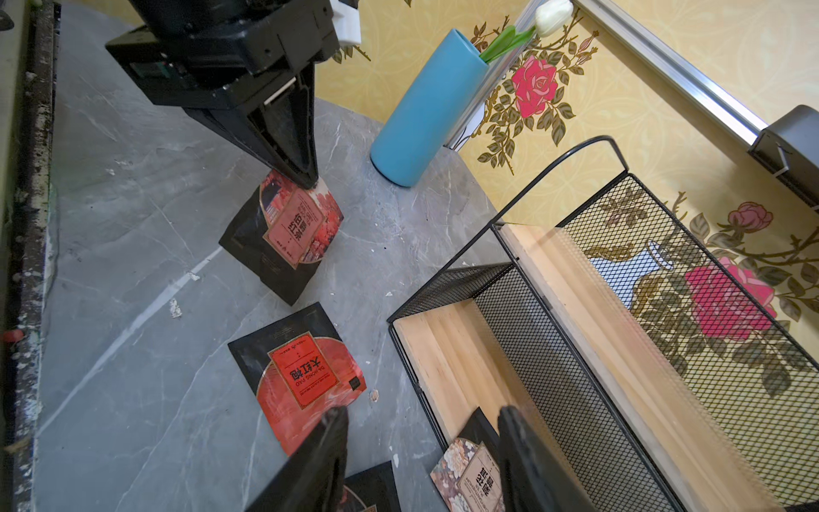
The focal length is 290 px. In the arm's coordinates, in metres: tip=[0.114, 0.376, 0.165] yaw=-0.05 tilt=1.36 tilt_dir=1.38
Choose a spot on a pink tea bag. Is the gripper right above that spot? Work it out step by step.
Pink tea bag: at (288, 235)
Going straight down, the gripper lands at: (280, 509)
Gap right in the image ≈ -0.065 m, ignoring height (the point only appears right of the landing spot because of the viewpoint)
Gap up in the image ≈ 0.127 m
Image right, in the arm's axes = (cos(yaw), sin(yaw)) = (cos(-0.05), sin(-0.05)) = (0.999, -0.050)
Image up, in the arm's axes = (-sin(yaw), cos(yaw)) = (0.050, 0.999)
Move = gap right × image right + gap up × image up = -0.065 × (0.999, -0.050) + 0.127 × (0.050, 0.999) = (-0.059, 0.130) m
Goal = tip + move = (0.114, 0.376) + (-0.059, 0.130) = (0.055, 0.506) m
Distance to move = √((-0.059)² + 0.130²) = 0.143 m
Lined up (within 0.02 m)? 0.143 ≥ 0.02, so no
